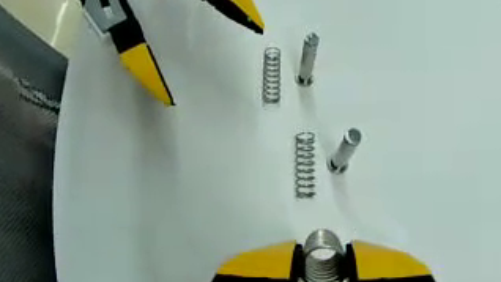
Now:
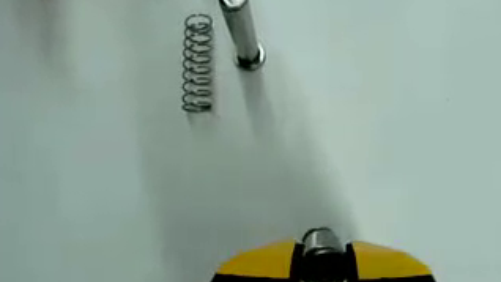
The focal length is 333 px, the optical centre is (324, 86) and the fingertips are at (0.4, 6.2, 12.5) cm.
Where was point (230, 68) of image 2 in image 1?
[325, 170]
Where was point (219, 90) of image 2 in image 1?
[317, 184]
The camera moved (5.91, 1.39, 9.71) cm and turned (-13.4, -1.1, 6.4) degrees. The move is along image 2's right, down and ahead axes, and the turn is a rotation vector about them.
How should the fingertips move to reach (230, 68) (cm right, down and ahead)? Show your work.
Match in image 1: (325, 170)
Lens distortion: small
Without the rotation = (325, 170) rotated by (13.4, 1.1, -6.4) degrees = (336, 90)
Disparity in x = 336 - 230 = 106 px
Pixels from centre = 336 - 324 = 12 px
Depth = (focal length · move right - pixels from centre · move ahead) / disparity = (333 · 5.91 - 12 · 9.71) / 106 = (1968.03 - 116.52) / 106 = 1851.51 / 106 = 17.5 cm
Right of the camera ≈ -5.1 cm
Down from the camera ≈ -1.0 cm
Offset = (right, down, depth) - fingertips = (-5.1, -1.0, 17.5) - (0.4, 6.2, 12.5) = (-5.5, -7.2, 5.0) cm
Would closing now pinch that exact spot? no
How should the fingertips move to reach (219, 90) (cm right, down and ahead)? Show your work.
Match in image 1: (317, 184)
Lens distortion: small
Without the rotation = (317, 184) rotated by (13.4, 1.1, -6.4) degrees = (330, 103)
Disparity in x = 330 - 219 = 111 px
Pixels from centre = 330 - 324 = 6 px
Depth = (focal length · move right - pixels from centre · move ahead) / disparity = (333 · 5.91 - 6 · 9.71) / 111 = (1968.03 - 58.26) / 111 = 1909.77 / 111 = 17.2 cm
Right of the camera ≈ -5.6 cm
Down from the camera ≈ 0.2 cm
Offset = (right, down, depth) - fingertips = (-5.6, 0.2, 17.2) - (0.4, 6.2, 12.5) = (-6.0, -6.0, 4.7) cm
Would closing now pinch that exact spot? no
